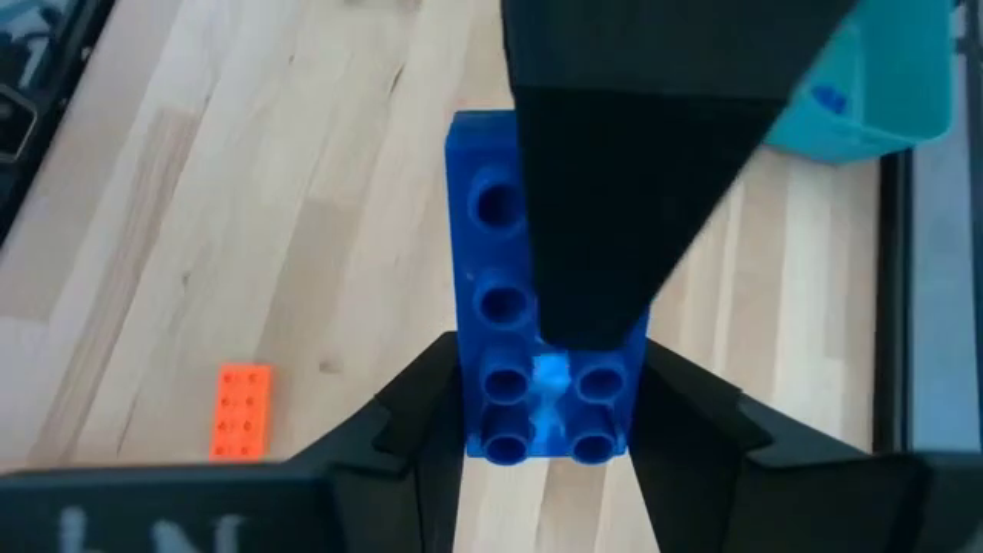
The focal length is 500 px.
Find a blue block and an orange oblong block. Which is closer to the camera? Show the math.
Blue block: pixel (547, 394), depth ≈ 8.9 cm
Orange oblong block: pixel (240, 421), depth ≈ 33.8 cm
Depths: 8.9 < 33.8
Closer: blue block
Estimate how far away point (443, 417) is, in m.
0.07
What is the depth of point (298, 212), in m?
0.39
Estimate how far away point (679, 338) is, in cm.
42.8
